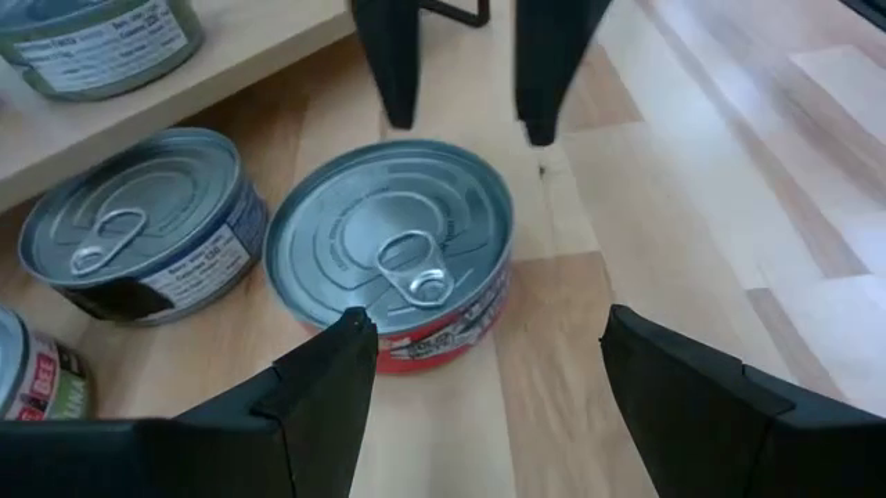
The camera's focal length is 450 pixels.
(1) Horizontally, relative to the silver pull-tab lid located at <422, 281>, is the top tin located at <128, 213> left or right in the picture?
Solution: Left
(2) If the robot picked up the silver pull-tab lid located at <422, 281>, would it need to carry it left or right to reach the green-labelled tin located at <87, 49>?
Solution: Left
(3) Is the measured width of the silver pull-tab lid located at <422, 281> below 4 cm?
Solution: Yes
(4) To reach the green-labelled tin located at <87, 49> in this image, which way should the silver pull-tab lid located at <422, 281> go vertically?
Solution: Up
